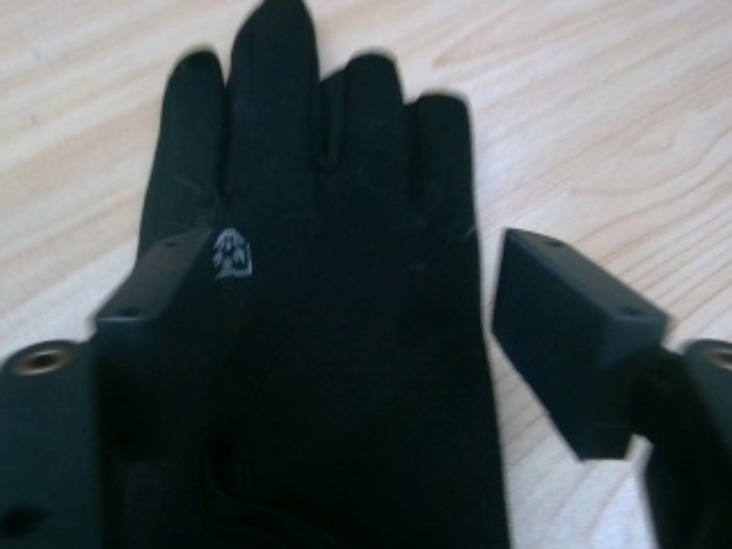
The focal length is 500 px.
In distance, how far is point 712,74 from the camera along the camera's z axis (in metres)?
0.173

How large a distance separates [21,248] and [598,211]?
0.562ft

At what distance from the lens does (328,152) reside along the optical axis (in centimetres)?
13.3

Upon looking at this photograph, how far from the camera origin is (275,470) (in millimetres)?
96

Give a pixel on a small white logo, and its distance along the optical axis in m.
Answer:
[234,255], 0.118 m

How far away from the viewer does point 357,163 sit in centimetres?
12.9

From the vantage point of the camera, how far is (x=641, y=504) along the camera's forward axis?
0.121 metres

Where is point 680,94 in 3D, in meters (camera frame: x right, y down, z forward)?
(0.102, -0.058, 0.169)

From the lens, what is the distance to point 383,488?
101 mm

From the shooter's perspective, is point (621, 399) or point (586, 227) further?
point (586, 227)

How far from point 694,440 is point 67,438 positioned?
7.5cm

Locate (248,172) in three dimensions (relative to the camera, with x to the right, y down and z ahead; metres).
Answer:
(-0.031, -0.027, 0.129)

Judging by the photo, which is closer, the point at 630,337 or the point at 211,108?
the point at 630,337

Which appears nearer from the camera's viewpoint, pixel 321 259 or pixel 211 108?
pixel 321 259

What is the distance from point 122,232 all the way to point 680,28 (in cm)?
19.9

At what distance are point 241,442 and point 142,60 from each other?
0.144m

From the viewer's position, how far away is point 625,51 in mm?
176

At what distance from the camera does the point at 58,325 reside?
0.131 m
